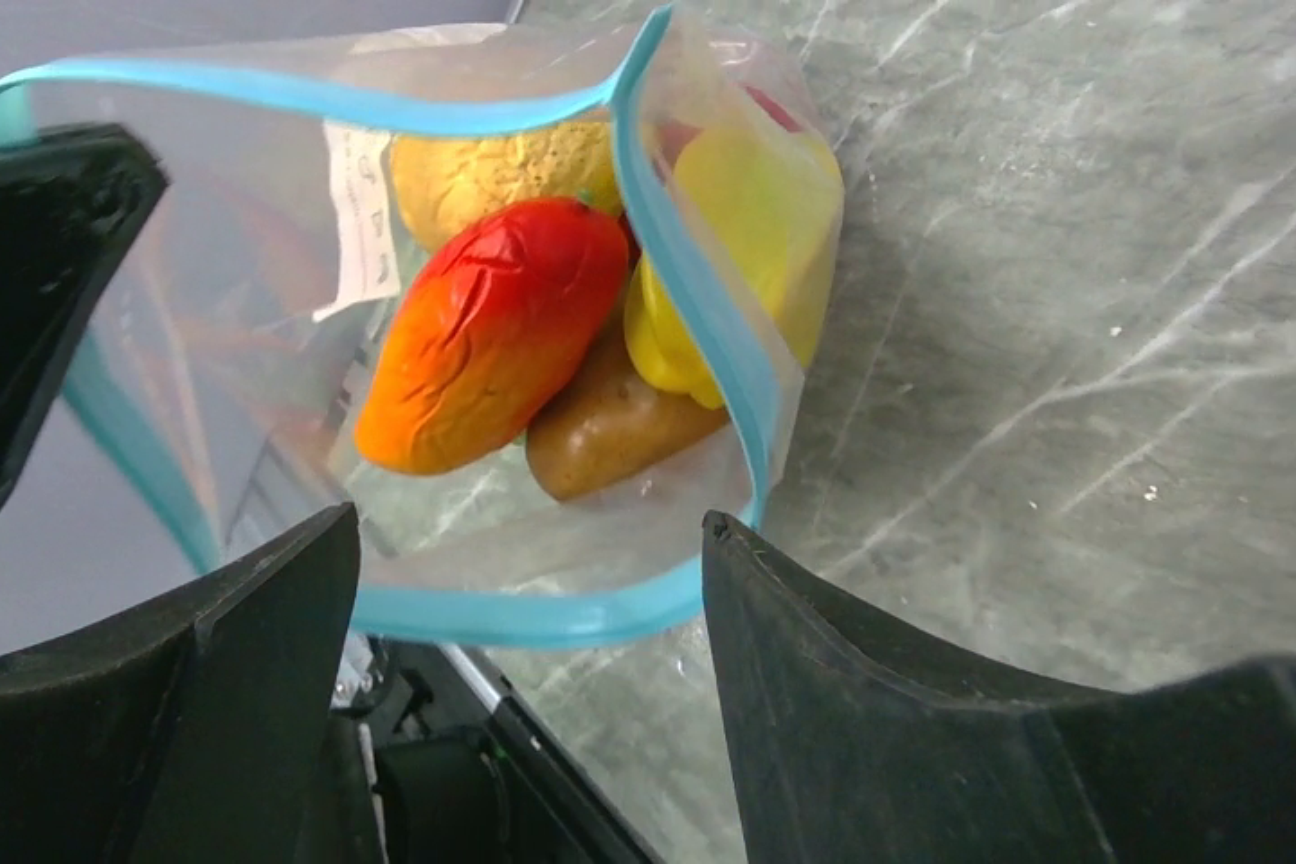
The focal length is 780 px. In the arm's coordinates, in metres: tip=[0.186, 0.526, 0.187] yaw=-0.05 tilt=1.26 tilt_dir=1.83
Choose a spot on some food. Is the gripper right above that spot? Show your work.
Food: at (506, 306)
Spot straight below the gripper: (876, 579)
Error right in the image: about -0.034 m
Error up in the image: about 0.064 m
Image right, in the arm's axes = (cos(yaw), sin(yaw)) = (cos(-0.05), sin(-0.05)) = (0.999, -0.050)
Image up, in the arm's axes = (-sin(yaw), cos(yaw)) = (0.050, 0.999)
Move = error right * image right + error up * image up = -0.034 * (0.999, -0.050) + 0.064 * (0.050, 0.999) = (-0.031, 0.066) m
Target = tip + move = (0.186, 0.526) + (-0.031, 0.066) = (0.155, 0.592) m
Length of the move = sqrt((-0.031)^2 + 0.066^2) = 0.073 m
Lined up (within 0.02 m)? 0.073 >= 0.02, so no
